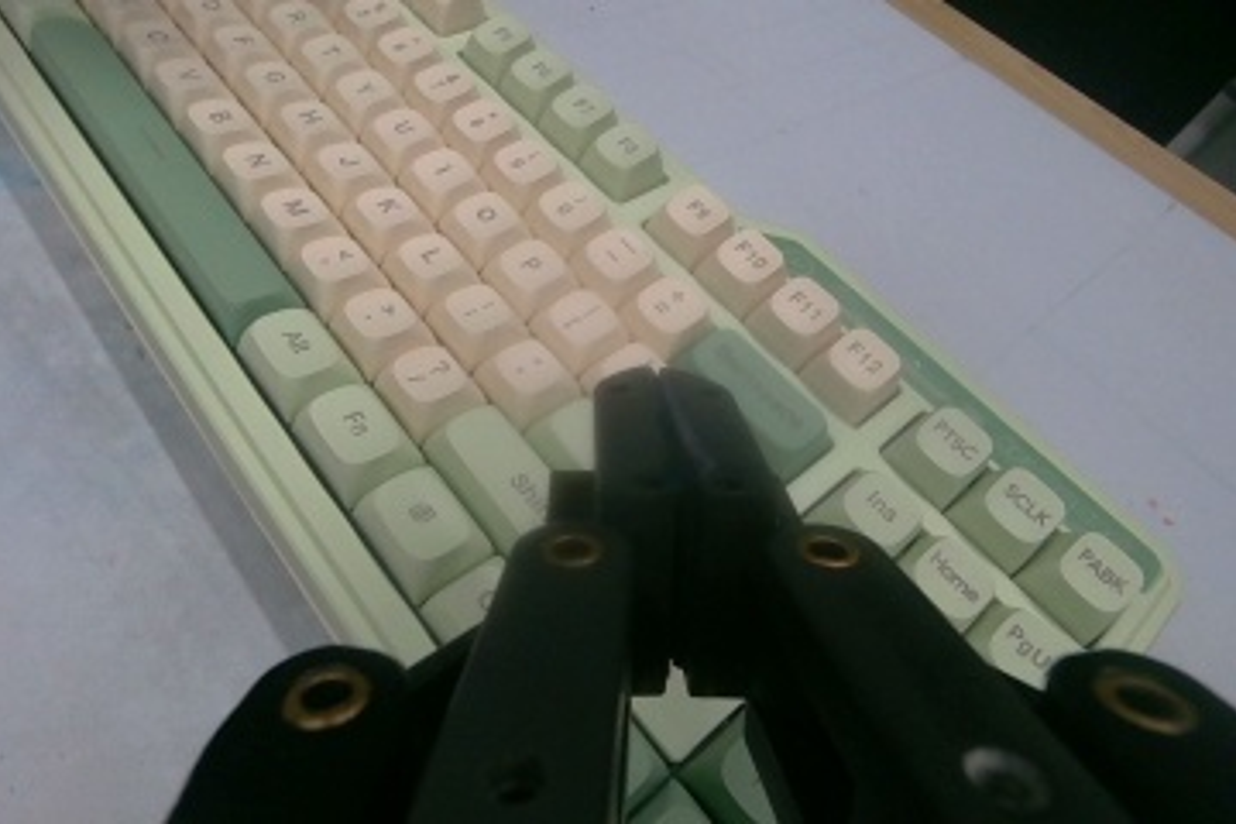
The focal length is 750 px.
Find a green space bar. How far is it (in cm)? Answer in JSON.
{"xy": [231, 272], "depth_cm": 16.1}
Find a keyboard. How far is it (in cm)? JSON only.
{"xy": [403, 242], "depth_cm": 17.5}
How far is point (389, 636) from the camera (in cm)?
13.1
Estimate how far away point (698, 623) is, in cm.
7.9
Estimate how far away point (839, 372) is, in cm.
17.0
